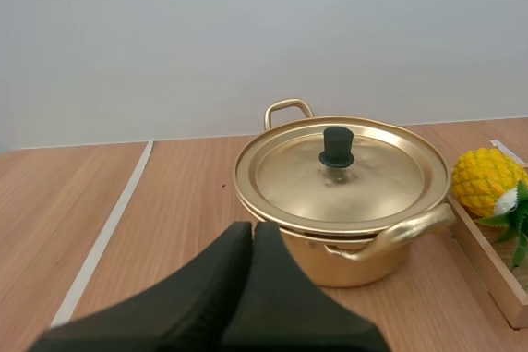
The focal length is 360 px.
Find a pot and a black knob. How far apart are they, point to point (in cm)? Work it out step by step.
Pot: pixel (354, 188), depth ~ 25.8 cm
Black knob: pixel (337, 155), depth ~ 27.7 cm
Offset in the image plane ~ 2.5 cm
Depth offset = 27.7 - 25.8 = 1.9 cm
Total distance = sqrt(offset in the image plane**2 + depth offset**2) = sqrt(2.5**2 + 1.9**2) = 3.1 cm
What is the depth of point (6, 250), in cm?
31.6
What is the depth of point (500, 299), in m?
0.251
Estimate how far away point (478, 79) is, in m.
0.483
